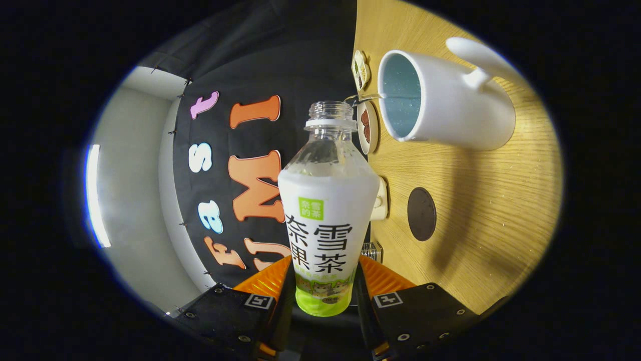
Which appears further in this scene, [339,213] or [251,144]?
[251,144]

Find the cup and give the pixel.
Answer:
[440, 100]

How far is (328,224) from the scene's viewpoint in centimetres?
8.1

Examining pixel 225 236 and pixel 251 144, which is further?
pixel 225 236

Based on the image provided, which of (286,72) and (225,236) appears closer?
(286,72)

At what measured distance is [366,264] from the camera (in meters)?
0.116

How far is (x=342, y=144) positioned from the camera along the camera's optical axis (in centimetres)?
8.8

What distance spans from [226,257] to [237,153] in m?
0.799

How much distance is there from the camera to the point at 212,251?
90.1cm

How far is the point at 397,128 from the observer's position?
10.3 centimetres

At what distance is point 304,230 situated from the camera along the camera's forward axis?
3.39 inches

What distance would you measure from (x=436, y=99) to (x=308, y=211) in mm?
88

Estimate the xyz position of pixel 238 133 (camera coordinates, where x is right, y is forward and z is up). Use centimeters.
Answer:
(-43.1, 70.2, 30.6)

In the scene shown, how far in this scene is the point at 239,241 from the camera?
81.5 centimetres

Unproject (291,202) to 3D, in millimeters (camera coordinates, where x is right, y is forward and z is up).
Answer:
(-17, 84, -9)

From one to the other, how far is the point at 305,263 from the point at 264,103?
2.684ft

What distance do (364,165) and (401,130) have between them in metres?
0.049

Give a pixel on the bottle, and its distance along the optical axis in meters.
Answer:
[328,210], 0.078 meters

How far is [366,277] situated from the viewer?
98mm

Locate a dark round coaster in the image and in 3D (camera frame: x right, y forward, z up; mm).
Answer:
(421, 214), at (161, 237, -52)
